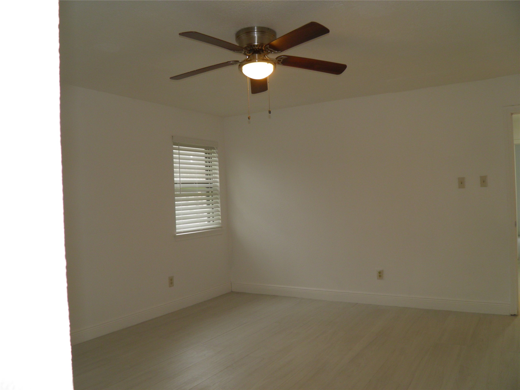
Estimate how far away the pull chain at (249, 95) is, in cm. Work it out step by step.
Edges: (248, 77), (249, 120)
True size ≈ 29.7 cm
Size in pixels = √((249 − 248)² + (120 − 77)²) = 43 px
Focal length ≈ 420 px
Depth = focal length × true size ÷ size in pixels = 420 × 29.7 ÷ 43 = 290.1 cm
